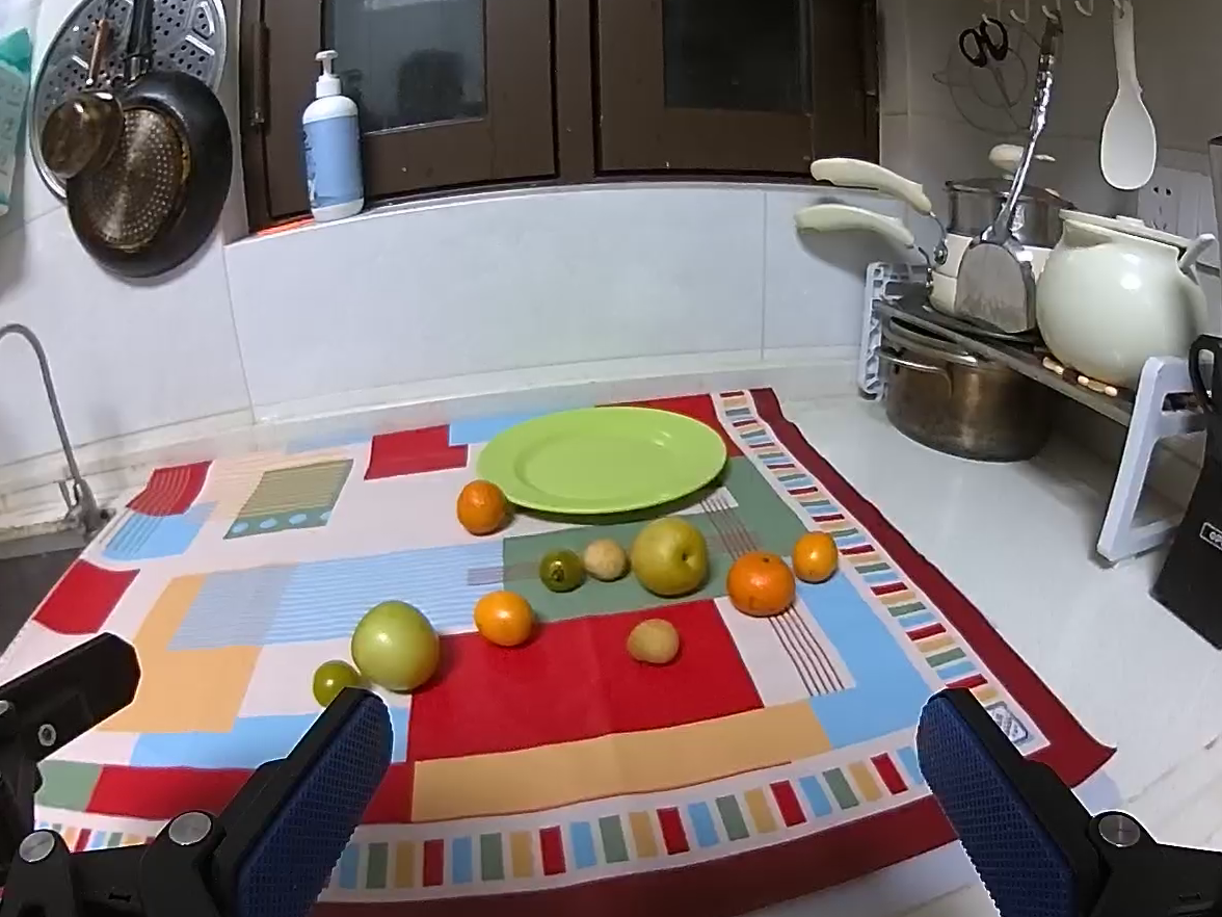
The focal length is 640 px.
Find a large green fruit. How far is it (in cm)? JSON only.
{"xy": [395, 646], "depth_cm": 31.5}
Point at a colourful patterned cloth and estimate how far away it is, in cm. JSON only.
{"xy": [568, 795], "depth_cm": 27.4}
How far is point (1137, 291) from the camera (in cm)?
34.9
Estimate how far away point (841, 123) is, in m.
0.672
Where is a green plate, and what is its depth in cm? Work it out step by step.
Position in the image: (580, 463)
Opposite edges: (478, 461), (724, 461)
Span in the image = 724 - 478 = 246 px
Physical span ≈ 22.0 cm
Depth = focal length × physical span / span in the image = 640 × 22.0 / 246 = 57.2 cm
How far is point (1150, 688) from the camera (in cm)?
30.0
